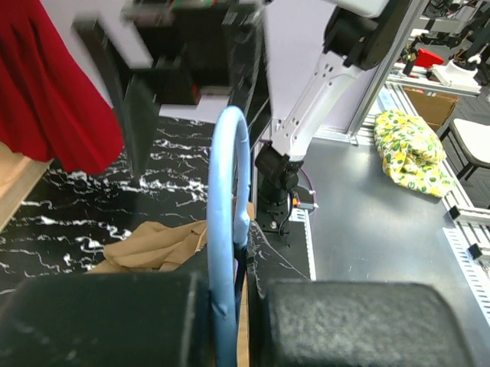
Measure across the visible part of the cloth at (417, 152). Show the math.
Real size: about 17.3 cm
Edge pixels: (382, 164), (441, 145)
Size in the image = sqrt((441 - 382)^2 + (164 - 145)^2) = 62 px
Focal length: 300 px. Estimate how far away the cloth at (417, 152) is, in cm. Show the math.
Depth = focal length * real size / size in the image = 300 * 17.3 / 62 = 83.7 cm
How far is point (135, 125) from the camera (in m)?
0.240
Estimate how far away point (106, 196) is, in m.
0.633
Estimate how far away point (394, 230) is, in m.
0.687
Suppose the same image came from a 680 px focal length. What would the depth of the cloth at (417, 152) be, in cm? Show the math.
Depth = focal length * real size / size in the image = 680 * 17.3 / 62 = 189.7 cm
